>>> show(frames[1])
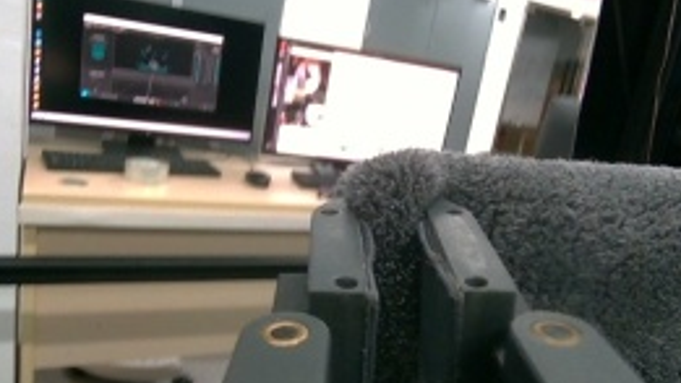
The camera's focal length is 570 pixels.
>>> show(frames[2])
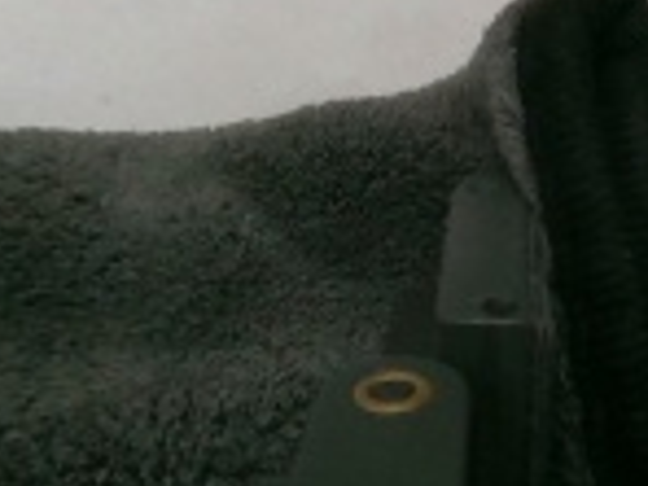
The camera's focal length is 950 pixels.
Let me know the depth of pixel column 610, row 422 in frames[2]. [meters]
The camera is 0.08 m from pixel column 610, row 422 in frames[2].
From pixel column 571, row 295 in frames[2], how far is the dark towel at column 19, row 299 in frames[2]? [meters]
approx 0.06 m
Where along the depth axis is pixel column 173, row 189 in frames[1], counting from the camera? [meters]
Pixel column 173, row 189 in frames[1] sits about 1.35 m away.
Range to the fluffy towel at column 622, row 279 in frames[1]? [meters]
Maybe 0.12 m.
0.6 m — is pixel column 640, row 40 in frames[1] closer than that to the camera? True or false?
false
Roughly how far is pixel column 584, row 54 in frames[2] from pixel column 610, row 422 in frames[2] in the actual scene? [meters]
My estimate is 0.03 m.
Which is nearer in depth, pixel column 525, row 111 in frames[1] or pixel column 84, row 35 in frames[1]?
I'd say pixel column 84, row 35 in frames[1].
